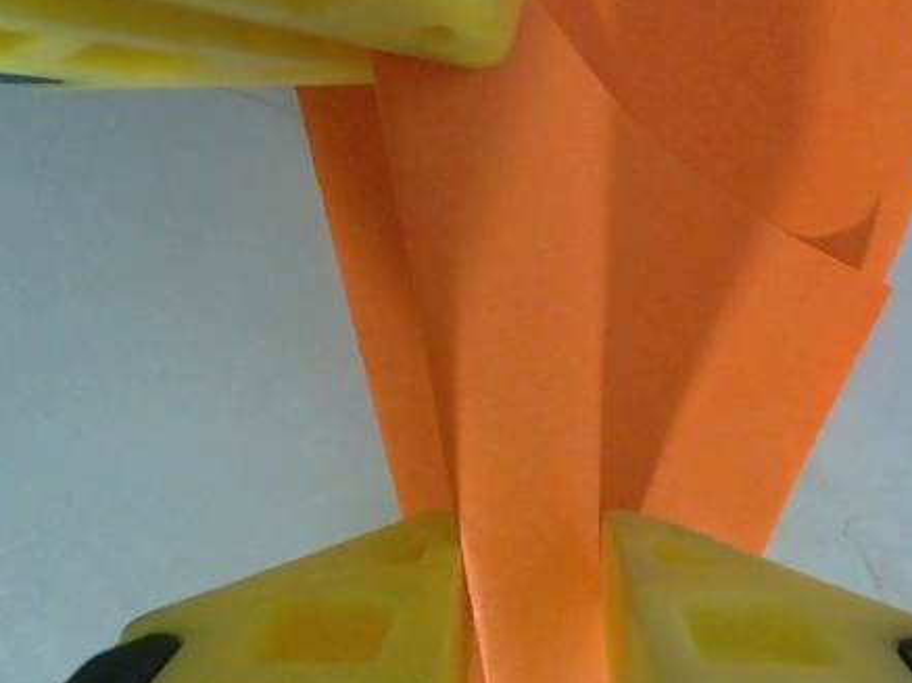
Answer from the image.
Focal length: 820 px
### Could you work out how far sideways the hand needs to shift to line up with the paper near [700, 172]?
2.1 cm to the right

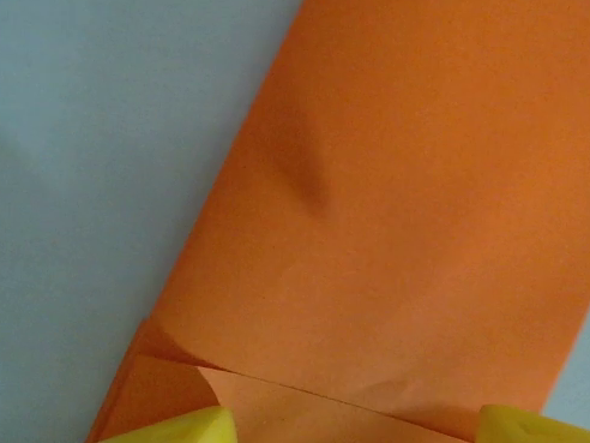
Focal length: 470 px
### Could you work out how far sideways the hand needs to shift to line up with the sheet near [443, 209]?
1.9 cm to the right

